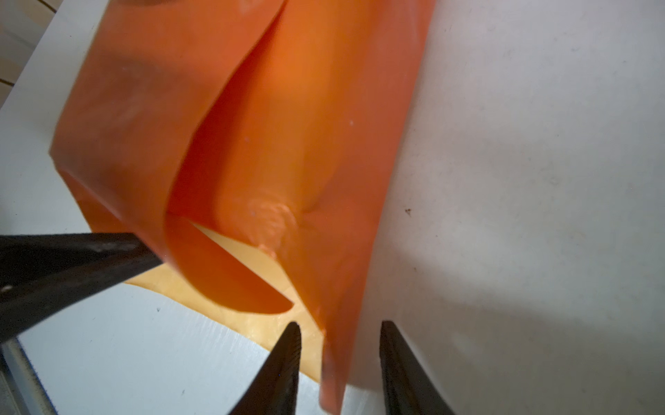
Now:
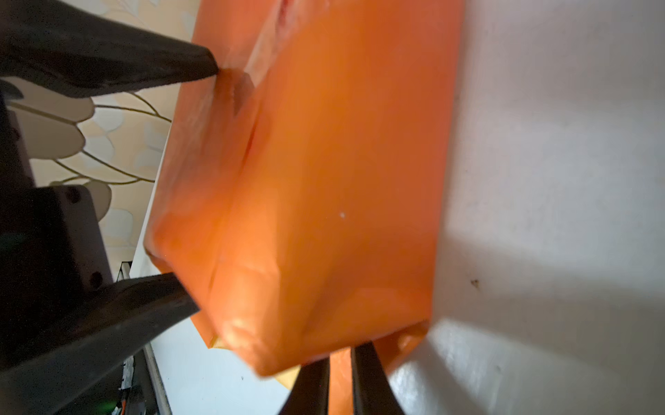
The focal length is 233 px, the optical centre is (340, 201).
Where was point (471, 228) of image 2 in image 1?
[412, 171]
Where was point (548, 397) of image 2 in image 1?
[442, 283]
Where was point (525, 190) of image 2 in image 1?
[452, 148]
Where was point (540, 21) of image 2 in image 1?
[480, 35]
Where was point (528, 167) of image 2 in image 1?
[456, 133]
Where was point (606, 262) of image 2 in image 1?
[489, 198]
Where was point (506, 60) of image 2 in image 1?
[456, 56]
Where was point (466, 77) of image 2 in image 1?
[427, 60]
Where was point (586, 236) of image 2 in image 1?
[481, 181]
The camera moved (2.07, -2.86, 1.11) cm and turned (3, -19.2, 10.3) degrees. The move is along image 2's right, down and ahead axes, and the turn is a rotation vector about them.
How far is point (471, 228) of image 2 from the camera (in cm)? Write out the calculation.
Same point in image 1: (412, 171)
Lens distortion: small
Without the rotation = (412, 171) rotated by (-3, 19.2, -10.3) degrees = (503, 157)
Shift in y = 157 - 228 = -71 px
Pixels from centre = 157 - 201 = -44 px
Depth = (focal length * move down - pixels from centre * move ahead) / shift = (233 * (-2.86) - (-44) * 1.11) / (-71) = (-666.38 - (-48.84)) / (-71) = -617.54 / (-71) = 8.7 cm
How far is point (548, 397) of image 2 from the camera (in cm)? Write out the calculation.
Same point in image 1: (442, 283)
Lens distortion: small, but non-square pixels can throw off triangulation
Depth by eye ≈ 7.2 cm
